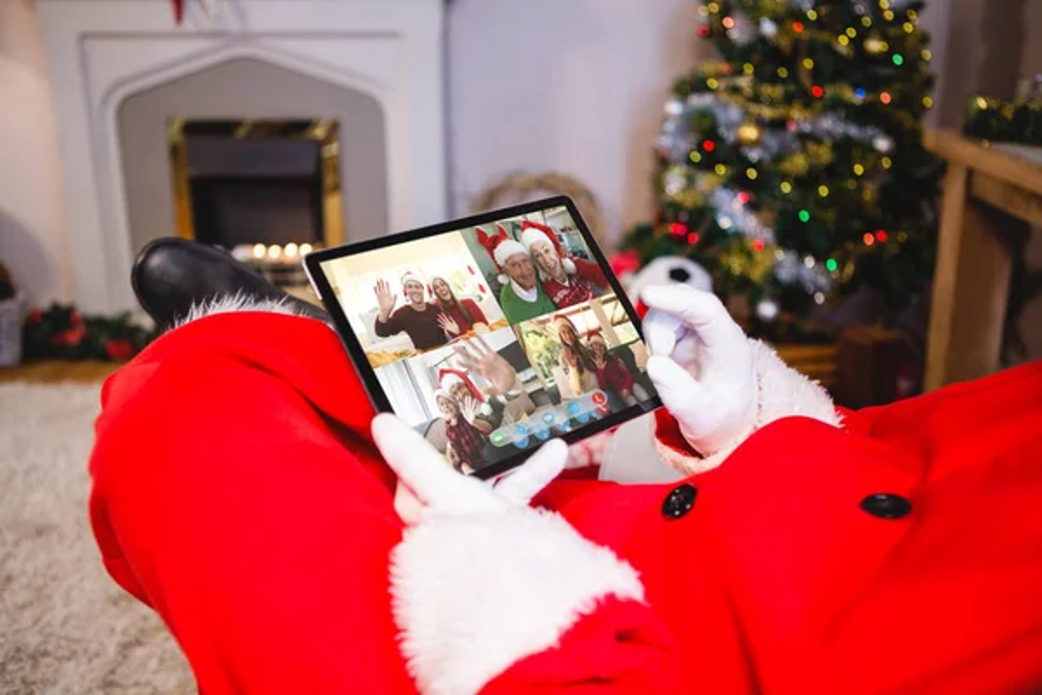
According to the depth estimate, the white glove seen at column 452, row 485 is 1050 mm from the camera.
